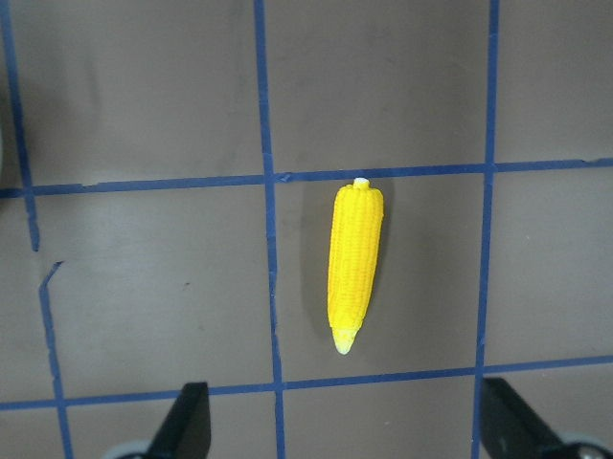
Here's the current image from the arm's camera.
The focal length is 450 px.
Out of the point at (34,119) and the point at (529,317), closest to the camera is the point at (34,119).
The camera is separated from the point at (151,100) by 44.3cm.
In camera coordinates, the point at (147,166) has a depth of 45.6cm.
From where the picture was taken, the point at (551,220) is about 49.8cm away.
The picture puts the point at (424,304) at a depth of 50.8cm.
